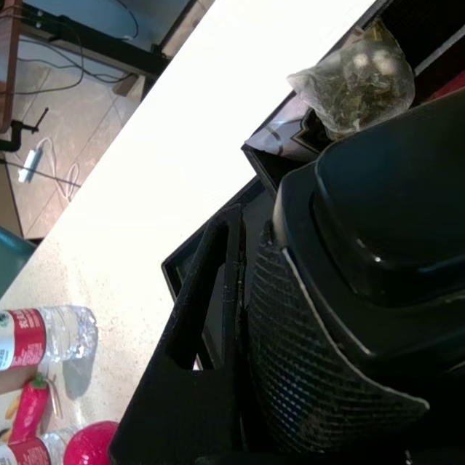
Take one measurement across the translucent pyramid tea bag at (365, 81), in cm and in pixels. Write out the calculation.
Actual span: about 4.7 cm
Edge pixels: (316, 113), (404, 56)
Apparent span = sqrt((404 - 316)^2 + (113 - 56)^2) = 105 px
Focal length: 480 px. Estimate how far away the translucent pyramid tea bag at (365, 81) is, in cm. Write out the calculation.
Distance = focal length * actual span / apparent span = 480 * 4.7 / 105 = 21.5 cm
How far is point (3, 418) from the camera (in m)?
0.727
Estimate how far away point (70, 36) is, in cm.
120.4
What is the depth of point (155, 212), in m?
0.501
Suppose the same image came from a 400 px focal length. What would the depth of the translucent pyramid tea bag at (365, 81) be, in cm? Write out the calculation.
Distance = focal length * actual span / apparent span = 400 * 4.7 / 105 = 17.9 cm
